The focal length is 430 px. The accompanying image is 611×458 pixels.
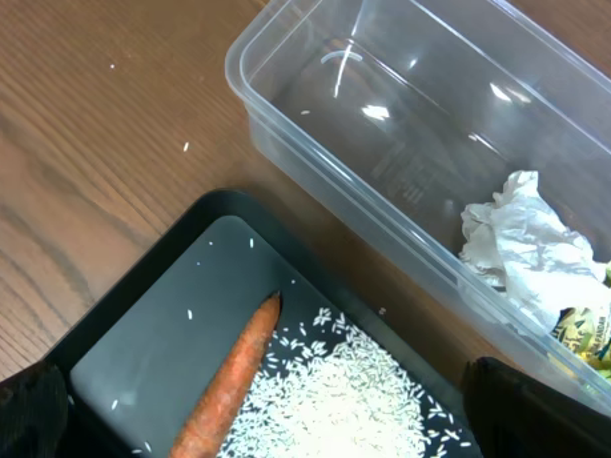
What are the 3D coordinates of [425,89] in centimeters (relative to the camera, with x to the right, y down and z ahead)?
(8.7, -10.3, 32.9)

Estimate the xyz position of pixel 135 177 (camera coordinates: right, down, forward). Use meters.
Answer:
(-0.121, -0.036, 0.297)

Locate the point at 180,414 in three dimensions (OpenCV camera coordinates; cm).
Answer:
(-8.2, 12.2, 27.6)

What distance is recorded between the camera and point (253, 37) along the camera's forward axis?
219 mm

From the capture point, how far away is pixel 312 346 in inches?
11.56

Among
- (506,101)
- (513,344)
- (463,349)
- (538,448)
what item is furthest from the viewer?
(463,349)

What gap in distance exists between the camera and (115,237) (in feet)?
0.95

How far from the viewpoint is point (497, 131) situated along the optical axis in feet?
1.05

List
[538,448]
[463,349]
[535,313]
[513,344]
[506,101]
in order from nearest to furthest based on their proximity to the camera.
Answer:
[538,448] < [535,313] < [513,344] < [506,101] < [463,349]

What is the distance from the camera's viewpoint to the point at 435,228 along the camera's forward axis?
319 mm

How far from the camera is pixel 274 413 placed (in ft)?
0.93

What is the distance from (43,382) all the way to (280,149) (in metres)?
0.20

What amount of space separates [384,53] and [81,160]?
234 mm

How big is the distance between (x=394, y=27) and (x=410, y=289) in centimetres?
18.0

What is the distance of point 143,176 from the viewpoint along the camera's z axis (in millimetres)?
298

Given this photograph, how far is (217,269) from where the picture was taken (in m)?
0.29

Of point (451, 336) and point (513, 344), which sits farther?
point (451, 336)

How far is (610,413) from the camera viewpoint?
24.3 cm

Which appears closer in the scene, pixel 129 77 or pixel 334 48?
pixel 129 77

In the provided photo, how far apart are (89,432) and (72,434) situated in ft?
0.04

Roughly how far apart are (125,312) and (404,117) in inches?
9.53

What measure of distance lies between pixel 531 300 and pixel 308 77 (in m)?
0.21

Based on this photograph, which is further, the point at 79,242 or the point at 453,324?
the point at 453,324
